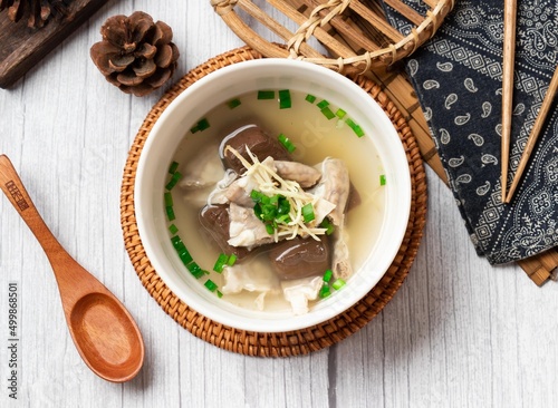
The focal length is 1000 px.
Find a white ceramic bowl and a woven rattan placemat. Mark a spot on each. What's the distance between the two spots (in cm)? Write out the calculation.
White ceramic bowl: at (221, 95), depth ≈ 57.0 cm
Woven rattan placemat: at (292, 337), depth ≈ 59.1 cm
Difference across the image ≈ 14.7 cm
Depth difference = 59.1 − 57.0 = 2.1 cm
Straight-line distance = √(difference across the image² + depth difference²) = √(14.7² + 2.1²) = 14.8 cm
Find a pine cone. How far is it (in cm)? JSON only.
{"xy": [135, 52], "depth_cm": 58.4}
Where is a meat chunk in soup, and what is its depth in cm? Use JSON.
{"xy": [252, 144], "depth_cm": 57.7}
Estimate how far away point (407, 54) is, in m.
0.584
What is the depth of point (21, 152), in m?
0.623
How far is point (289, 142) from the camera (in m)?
0.595
